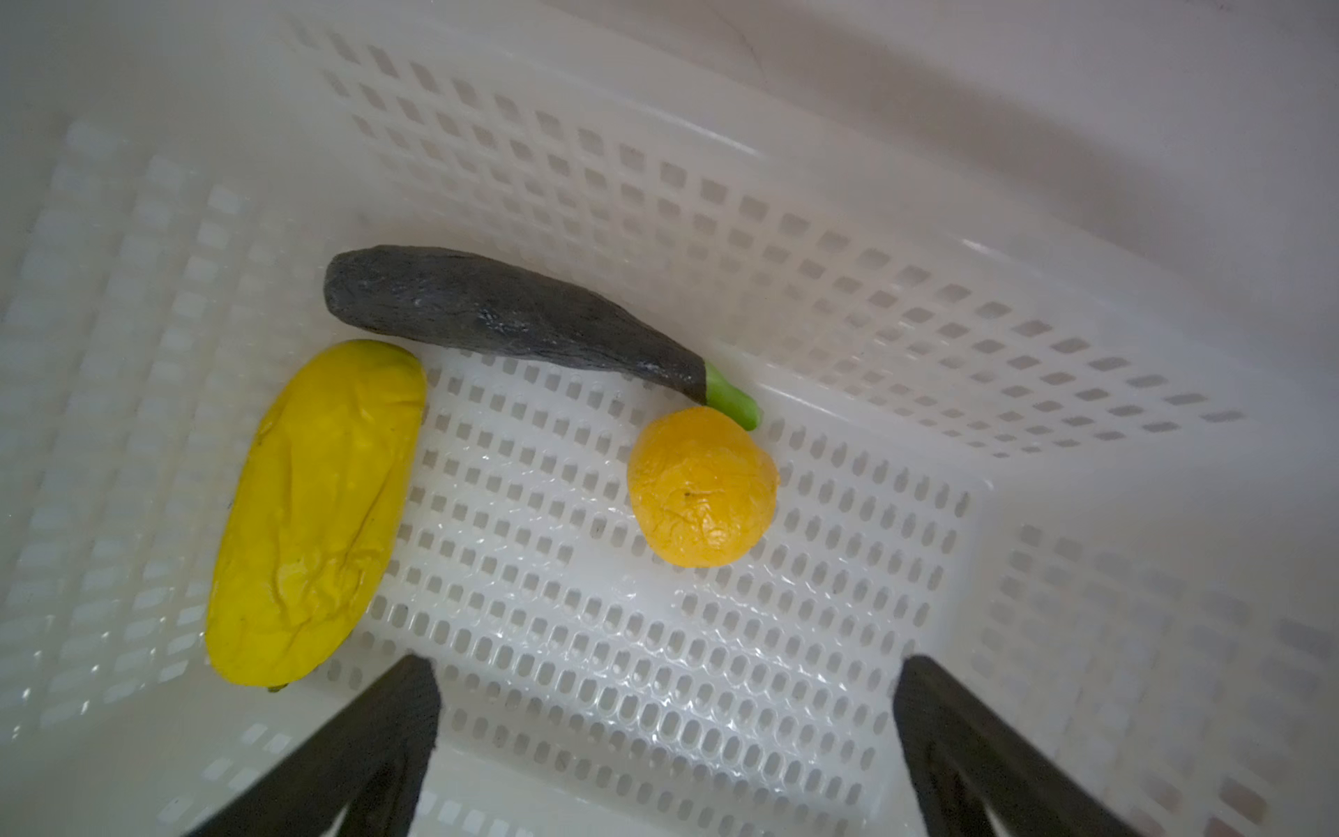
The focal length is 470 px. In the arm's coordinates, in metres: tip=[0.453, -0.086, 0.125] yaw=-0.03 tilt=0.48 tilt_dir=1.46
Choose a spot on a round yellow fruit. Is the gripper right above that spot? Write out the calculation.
Round yellow fruit: pixel (699, 486)
Going straight down, the gripper lands at: (651, 548)
Gap right in the image ≈ 0.014 m
Gap up in the image ≈ 0.031 m
Image right, in the arm's axes = (cos(yaw), sin(yaw)) = (cos(-0.03), sin(-0.03)) = (1.000, -0.030)
Image up, in the arm's axes = (-sin(yaw), cos(yaw)) = (0.030, 1.000)
Move = gap right * image right + gap up * image up = 0.014 * (1.000, -0.030) + 0.031 * (0.030, 1.000) = (0.015, 0.031) m
Target = tip + move = (0.453, -0.086) + (0.015, 0.031) = (0.468, -0.055) m
Length of the move = sqrt(0.015^2 + 0.031^2) = 0.034 m
Lined up (within 0.02 m)? 0.034 >= 0.02, so no
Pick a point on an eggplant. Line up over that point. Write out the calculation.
Eggplant: pixel (507, 319)
Going straight down, the gripper lands at: (651, 548)
Gap right in the image ≈ -0.052 m
Gap up in the image ≈ 0.084 m
Image right, in the arm's axes = (cos(yaw), sin(yaw)) = (cos(-0.03), sin(-0.03)) = (1.000, -0.030)
Image up, in the arm's axes = (-sin(yaw), cos(yaw)) = (0.030, 1.000)
Move = gap right * image right + gap up * image up = -0.052 * (1.000, -0.030) + 0.084 * (0.030, 1.000) = (-0.049, 0.086) m
Target = tip + move = (0.453, -0.086) + (-0.049, 0.086) = (0.404, 0.000) m
Length of the move = sqrt((-0.049)^2 + 0.086^2) = 0.099 m
Lined up before moving (within 0.02 m)? 0.099 >= 0.02, so no
